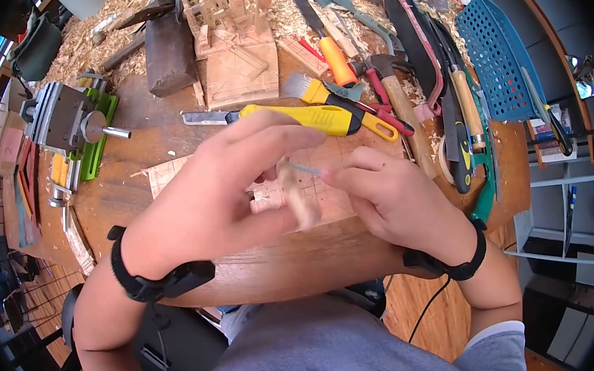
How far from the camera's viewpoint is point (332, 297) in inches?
14.97

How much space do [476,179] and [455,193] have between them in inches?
2.61

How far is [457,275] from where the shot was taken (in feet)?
0.569

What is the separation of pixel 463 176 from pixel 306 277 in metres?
0.264

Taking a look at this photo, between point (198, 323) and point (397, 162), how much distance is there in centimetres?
68.5

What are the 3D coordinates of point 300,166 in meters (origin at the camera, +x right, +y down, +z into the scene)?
(0.004, -0.022, 0.248)

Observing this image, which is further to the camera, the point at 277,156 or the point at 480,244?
the point at 480,244

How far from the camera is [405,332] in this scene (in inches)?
40.28

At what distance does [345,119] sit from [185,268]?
0.744 ft

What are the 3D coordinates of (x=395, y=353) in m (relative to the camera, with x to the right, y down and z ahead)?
(0.122, 0.206, 0.188)

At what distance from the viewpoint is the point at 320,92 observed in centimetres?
25.1

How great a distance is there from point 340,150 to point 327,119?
4.0 cm

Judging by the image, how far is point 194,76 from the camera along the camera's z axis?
231 millimetres

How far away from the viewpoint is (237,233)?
0.442 ft

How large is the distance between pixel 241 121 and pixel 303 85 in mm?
148

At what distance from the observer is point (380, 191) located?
0.165m

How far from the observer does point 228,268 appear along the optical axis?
25.0cm

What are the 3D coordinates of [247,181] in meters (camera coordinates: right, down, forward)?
(-0.029, -0.002, 0.129)

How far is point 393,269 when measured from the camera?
0.269m
